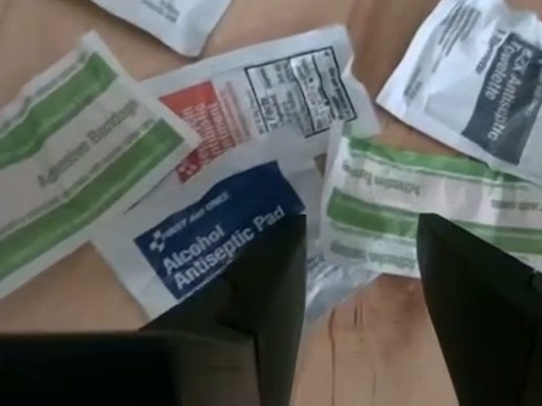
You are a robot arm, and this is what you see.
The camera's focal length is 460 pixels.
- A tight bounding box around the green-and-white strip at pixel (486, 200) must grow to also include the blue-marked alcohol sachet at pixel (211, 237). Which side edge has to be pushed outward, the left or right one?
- Left
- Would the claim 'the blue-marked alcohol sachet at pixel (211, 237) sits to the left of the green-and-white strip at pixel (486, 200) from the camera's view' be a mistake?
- No
